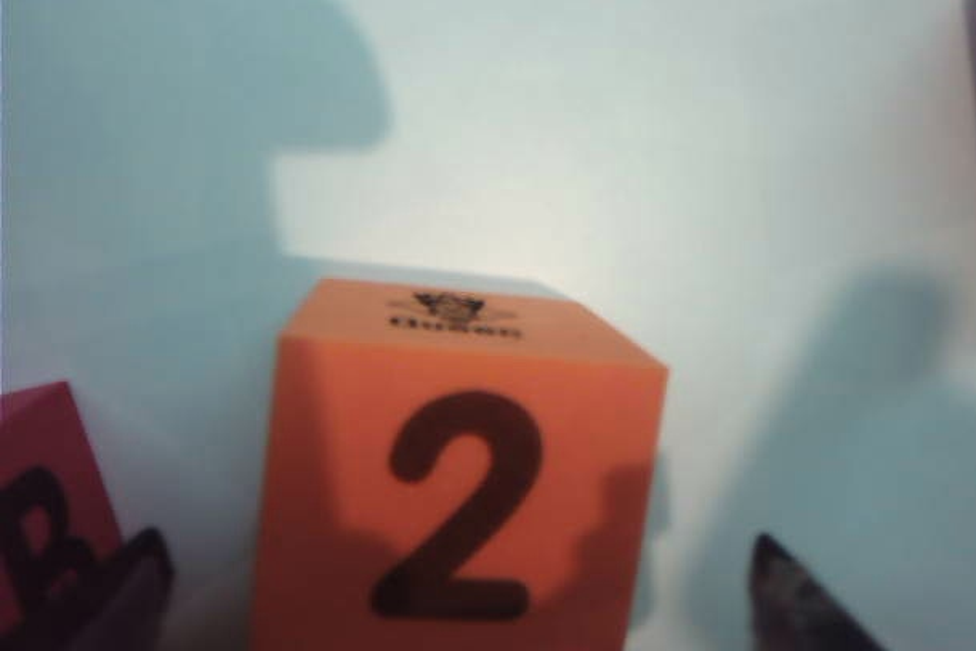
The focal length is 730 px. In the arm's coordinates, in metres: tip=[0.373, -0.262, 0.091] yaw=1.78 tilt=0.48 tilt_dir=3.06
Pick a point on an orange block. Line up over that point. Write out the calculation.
Orange block: pixel (460, 454)
Spot straight below the gripper: (454, 555)
Error right in the picture ≈ 0.001 m
Error up in the picture ≈ 0.014 m
Picture right, in the arm's axes = (cos(yaw), sin(yaw)) = (cos(1.78), sin(1.78)) = (-0.208, 0.978)
Picture up, in the arm's axes = (-sin(yaw), cos(yaw)) = (-0.978, -0.208)
Move = error right × picture right + error up × picture up = 0.001 × (-0.208, 0.978) + 0.014 × (-0.978, -0.208) = (-0.014, -0.002) m
Goal = tip + move = (0.373, -0.262) + (-0.014, -0.002) = (0.359, -0.264) m
Length of the move = √((-0.014)² + (-0.002)²) = 0.014 m
Lined up already (within 0.02 m)? 0.014 < 0.02, so yes
